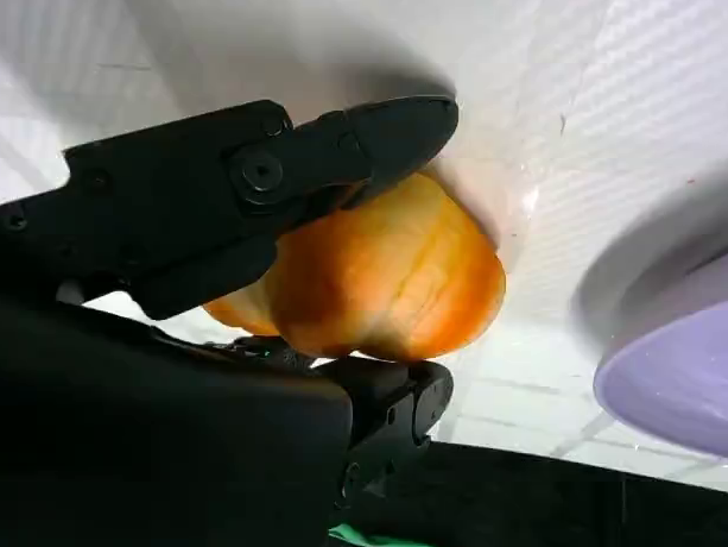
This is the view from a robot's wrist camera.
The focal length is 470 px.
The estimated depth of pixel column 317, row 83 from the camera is 4.5 in.
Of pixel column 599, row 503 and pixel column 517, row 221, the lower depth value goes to pixel column 517, row 221.
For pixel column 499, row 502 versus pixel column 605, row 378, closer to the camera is pixel column 605, row 378.
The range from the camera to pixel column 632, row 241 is 5.5 in.
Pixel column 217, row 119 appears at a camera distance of 2.9 in.
